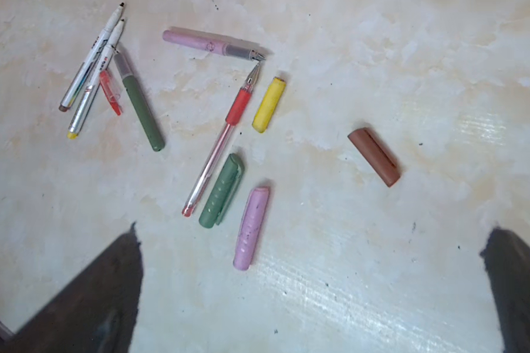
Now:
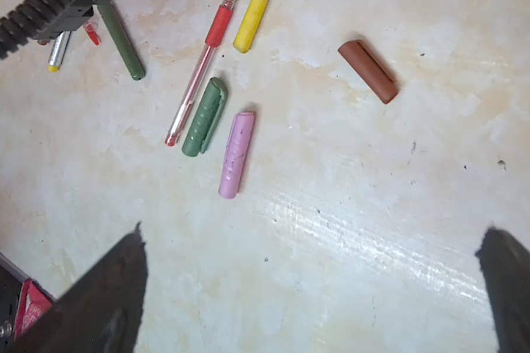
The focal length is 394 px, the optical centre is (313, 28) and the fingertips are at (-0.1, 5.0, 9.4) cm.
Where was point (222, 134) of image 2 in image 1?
[237, 207]
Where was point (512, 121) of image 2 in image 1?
[497, 207]
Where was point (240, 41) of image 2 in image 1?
[258, 122]
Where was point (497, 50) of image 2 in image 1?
[483, 144]
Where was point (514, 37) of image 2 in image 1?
[497, 134]
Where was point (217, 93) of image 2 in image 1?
[235, 168]
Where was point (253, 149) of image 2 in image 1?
[267, 223]
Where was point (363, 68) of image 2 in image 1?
[369, 153]
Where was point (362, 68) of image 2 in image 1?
[368, 153]
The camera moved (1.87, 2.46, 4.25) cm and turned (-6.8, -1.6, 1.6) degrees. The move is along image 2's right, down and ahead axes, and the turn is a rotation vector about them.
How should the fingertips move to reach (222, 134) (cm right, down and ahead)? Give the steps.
In image 1: (237, 207)
Lens distortion: small
Corrected for the turn = (237, 207) rotated by (6.8, 1.6, -1.6) degrees = (256, 154)
Disparity in x = 256 - 222 = 34 px
Pixels from centre = 256 - 313 = -57 px
Depth = (focal length * move right - pixels from centre * move ahead) / disparity = (394 * 1.87 - (-57) * 4.25) / 34 = (736.78 - (-242.25)) / 34 = 979.03 / 34 = 28.8 cm
Right of the camera: about -6.7 cm
Down from the camera: about 7.3 cm
From the fingertips = (right, down, depth) - fingertips = (-6.7, 7.3, 28.8) - (-0.1, 5.0, 9.4) = (-6.6, 2.3, 19.4) cm
Is that point where the fingertips would close? no
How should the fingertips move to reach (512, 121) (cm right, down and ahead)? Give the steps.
In image 1: (497, 207)
Lens distortion: small, but non-square pixels can throw off triangulation
Estimated depth: about 20.3 cm
Right of the camera: about 10.2 cm
Down from the camera: about 4.5 cm
From the fingertips = (right, down, depth) - fingertips = (10.2, 4.5, 20.3) - (-0.1, 5.0, 9.4) = (10.3, -0.5, 10.9) cm
Is that point where the fingertips would close? no
